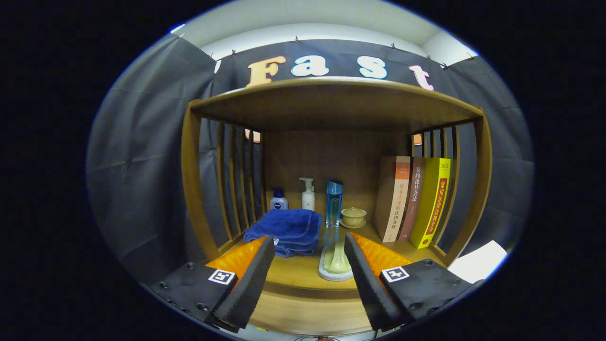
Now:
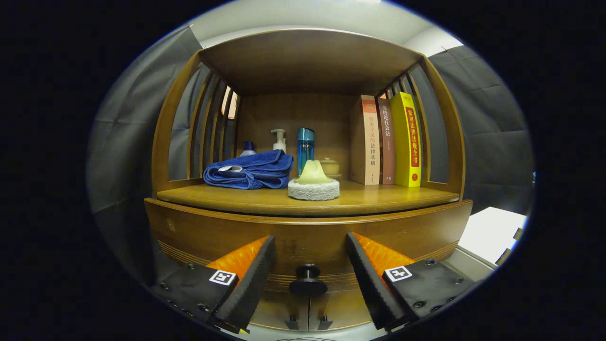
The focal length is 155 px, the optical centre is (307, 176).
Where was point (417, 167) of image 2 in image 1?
[430, 235]
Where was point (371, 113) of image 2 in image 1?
[403, 179]
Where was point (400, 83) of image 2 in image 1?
[442, 133]
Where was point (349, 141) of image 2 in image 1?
[376, 188]
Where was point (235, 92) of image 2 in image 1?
[255, 131]
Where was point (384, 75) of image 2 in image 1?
[427, 122]
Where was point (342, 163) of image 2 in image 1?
[367, 210]
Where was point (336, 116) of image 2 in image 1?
[366, 159]
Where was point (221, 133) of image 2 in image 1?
[249, 184]
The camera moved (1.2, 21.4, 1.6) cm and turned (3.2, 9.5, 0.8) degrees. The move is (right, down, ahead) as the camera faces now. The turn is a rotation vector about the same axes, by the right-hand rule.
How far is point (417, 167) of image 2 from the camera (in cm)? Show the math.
In image 1: (430, 235)
Lens distortion: too large to triangulate
Depth: about 30.1 cm
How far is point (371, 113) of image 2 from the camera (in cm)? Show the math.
In image 1: (403, 179)
Lens distortion: too large to triangulate
Depth: about 35.4 cm
